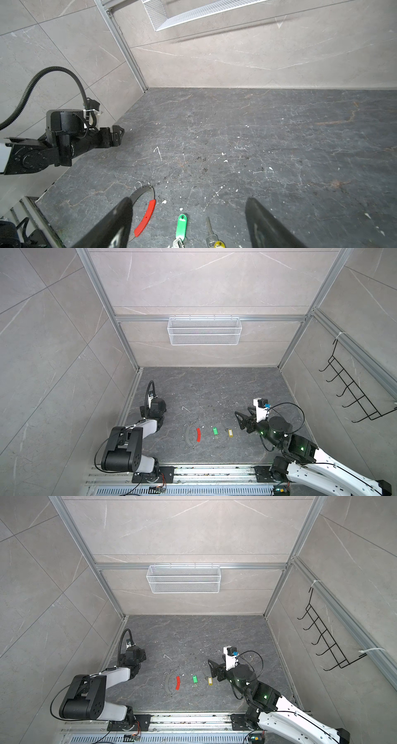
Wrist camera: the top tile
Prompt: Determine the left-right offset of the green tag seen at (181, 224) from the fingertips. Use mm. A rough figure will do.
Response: 15 mm left.

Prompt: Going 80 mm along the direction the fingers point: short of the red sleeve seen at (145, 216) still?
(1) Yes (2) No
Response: 1

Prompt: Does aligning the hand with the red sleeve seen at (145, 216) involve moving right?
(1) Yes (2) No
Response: 2

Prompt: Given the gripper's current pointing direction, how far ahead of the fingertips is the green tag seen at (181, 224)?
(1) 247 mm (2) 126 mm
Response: 2

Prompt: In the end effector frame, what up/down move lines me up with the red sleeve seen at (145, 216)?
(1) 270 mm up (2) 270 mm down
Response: 2

